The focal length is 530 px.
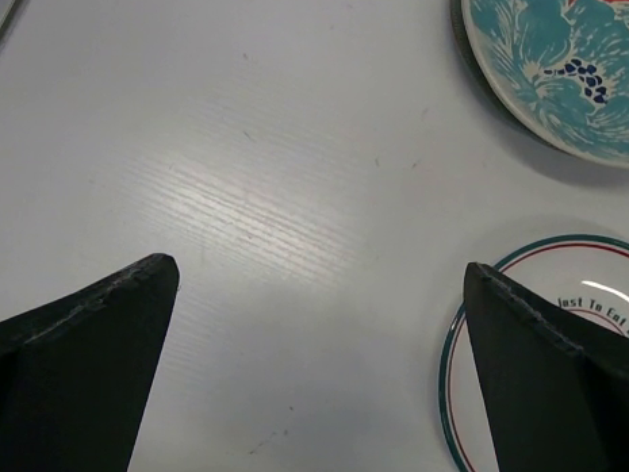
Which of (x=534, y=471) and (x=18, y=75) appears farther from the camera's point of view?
(x=18, y=75)

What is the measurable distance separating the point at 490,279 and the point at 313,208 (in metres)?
0.239

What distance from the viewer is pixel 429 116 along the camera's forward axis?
366 mm

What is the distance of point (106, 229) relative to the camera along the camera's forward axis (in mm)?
349

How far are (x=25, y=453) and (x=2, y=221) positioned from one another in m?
0.307

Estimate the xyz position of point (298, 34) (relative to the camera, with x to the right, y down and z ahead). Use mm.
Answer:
(-11, -141, 366)

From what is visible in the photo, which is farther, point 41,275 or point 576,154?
point 41,275

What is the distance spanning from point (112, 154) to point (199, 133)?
58mm

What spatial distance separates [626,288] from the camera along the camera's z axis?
36.2 centimetres

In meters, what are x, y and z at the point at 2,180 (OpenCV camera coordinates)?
(-0.201, -0.036, 0.348)

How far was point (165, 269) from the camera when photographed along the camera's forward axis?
14.8 cm

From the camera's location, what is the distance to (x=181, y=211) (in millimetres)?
352

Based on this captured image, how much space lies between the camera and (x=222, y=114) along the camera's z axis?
1.177 ft

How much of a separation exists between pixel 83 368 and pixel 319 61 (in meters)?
0.305

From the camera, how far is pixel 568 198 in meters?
0.367

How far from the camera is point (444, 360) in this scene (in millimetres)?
350

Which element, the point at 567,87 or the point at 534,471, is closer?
the point at 534,471
